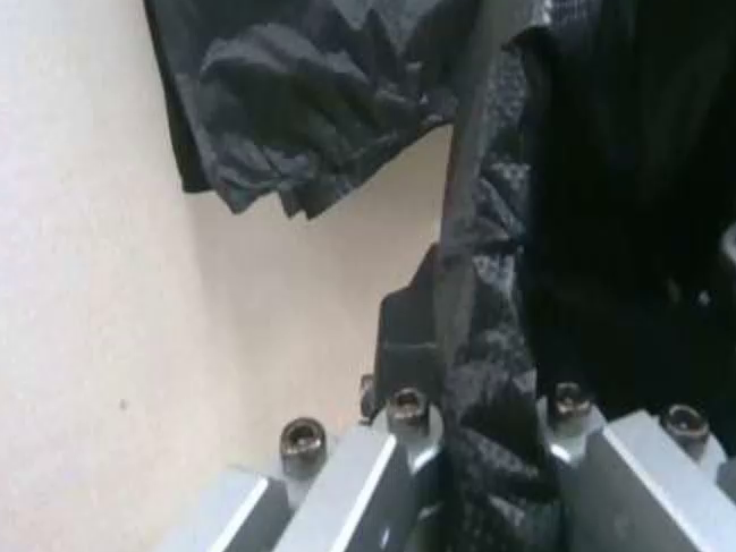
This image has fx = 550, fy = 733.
Say which is nearer to the lens: the surface at <302, 288> or the surface at <282, 44>. -> surface at <282, 44>
Say which is nearer to the lens: the surface at <34, 232> or the surface at <380, 16>. -> surface at <380, 16>
the depth at the surface at <47, 390>? Report lengths in millimeters. No need to be exact. Just the number. -> 415
Depth to the surface at <202, 299>, please. Report lengths in millimeters. No need to be exact. Just the number. -> 426
